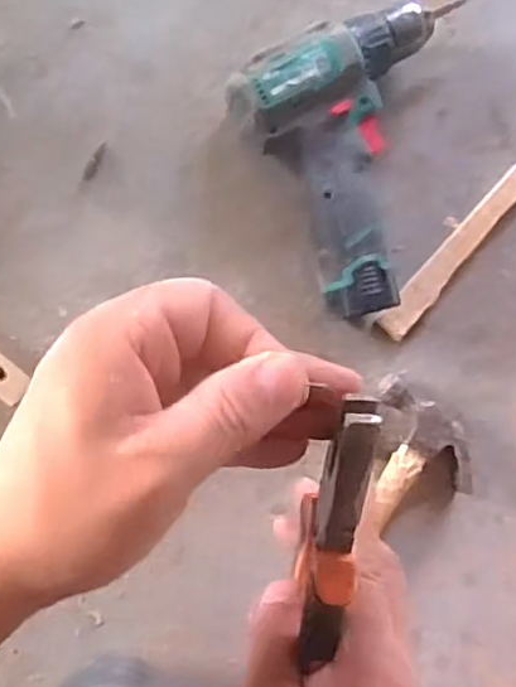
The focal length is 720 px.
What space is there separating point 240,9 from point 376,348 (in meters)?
0.276

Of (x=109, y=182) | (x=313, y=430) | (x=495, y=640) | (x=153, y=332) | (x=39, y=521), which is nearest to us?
(x=39, y=521)

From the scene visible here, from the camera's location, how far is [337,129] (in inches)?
21.27

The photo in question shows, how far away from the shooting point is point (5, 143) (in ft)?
1.701

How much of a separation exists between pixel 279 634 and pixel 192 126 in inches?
14.96

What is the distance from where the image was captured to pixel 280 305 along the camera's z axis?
0.554 m

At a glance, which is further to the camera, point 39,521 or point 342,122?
point 342,122

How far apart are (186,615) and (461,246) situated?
357 mm

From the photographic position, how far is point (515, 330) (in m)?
0.604

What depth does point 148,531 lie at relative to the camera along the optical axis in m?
0.219

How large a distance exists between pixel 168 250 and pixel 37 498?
357mm

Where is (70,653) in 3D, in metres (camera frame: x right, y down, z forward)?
(-0.139, 0.231, 0.502)

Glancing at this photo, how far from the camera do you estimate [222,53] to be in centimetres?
55.9

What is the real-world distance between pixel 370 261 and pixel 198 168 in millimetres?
147

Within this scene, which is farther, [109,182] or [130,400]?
[109,182]

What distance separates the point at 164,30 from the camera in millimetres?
549

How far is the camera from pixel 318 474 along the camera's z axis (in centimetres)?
56.6

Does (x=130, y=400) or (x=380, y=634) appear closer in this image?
(x=130, y=400)

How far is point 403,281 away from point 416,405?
0.097 metres

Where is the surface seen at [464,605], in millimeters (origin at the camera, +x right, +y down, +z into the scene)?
(163, 213, 590)

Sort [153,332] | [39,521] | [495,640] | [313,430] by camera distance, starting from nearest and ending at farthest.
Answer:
[39,521]
[153,332]
[313,430]
[495,640]

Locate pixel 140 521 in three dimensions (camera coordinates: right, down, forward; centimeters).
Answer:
(-3.6, 5.5, 21.5)

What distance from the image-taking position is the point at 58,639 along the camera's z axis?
50.0cm
